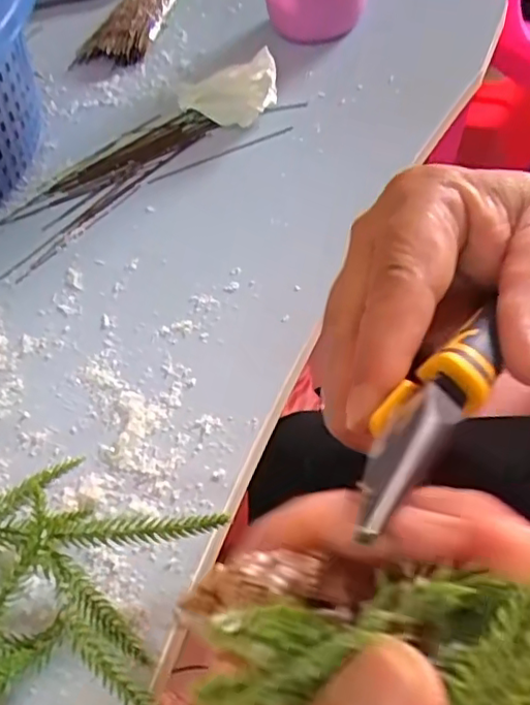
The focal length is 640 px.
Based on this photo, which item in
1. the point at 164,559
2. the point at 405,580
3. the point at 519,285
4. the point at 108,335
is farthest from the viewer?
the point at 108,335

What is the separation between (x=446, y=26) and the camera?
57.5 centimetres

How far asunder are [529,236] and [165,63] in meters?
0.367

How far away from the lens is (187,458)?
28.6 centimetres

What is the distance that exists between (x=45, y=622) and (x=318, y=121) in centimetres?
33.1

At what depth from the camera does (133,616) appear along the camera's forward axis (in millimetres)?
246

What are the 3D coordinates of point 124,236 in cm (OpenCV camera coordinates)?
(-8.4, -6.9, 38.1)

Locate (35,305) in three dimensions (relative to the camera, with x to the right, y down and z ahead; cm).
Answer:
(-12.8, -2.6, 35.5)

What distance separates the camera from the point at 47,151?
0.436 meters

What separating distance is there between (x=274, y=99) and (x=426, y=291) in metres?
0.280

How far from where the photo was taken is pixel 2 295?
0.363 meters

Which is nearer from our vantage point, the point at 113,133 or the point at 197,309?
the point at 197,309

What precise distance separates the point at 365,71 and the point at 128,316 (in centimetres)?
23.1

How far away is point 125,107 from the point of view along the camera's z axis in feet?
1.475

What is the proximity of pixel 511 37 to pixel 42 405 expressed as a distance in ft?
2.443

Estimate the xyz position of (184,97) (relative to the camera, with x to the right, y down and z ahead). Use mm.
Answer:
(-53, -168, 424)

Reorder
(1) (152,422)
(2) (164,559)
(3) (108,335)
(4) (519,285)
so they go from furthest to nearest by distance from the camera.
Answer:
(3) (108,335) → (1) (152,422) → (2) (164,559) → (4) (519,285)

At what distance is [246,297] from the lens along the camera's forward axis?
338 mm

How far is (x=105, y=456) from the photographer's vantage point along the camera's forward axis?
291 millimetres

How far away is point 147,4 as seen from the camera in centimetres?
49.7

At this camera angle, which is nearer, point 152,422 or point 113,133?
point 152,422

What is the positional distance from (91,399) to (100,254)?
0.101m

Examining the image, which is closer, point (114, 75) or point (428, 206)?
point (428, 206)
